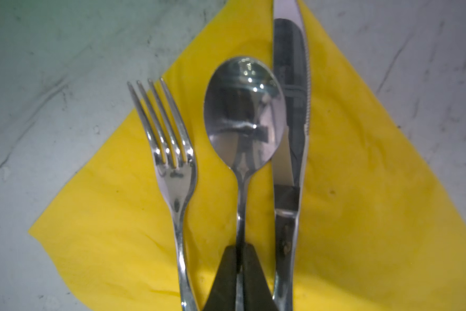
Suppose a robot labels objects in order along a horizontal pass, and the spoon at (245, 109) gets an earlier label than the fork at (175, 162). Did it start at the right or left?
A: left
B: right
B: right
Panning a tight window horizontally from the fork at (175, 162) toward the knife at (291, 56): is that a pan to the right or left?
A: right
B: left
A: right
If y grows downward from the top of the photo, does the spoon at (245, 109) have a bigger y than the fork at (175, 162)?
A: yes
B: no
B: no
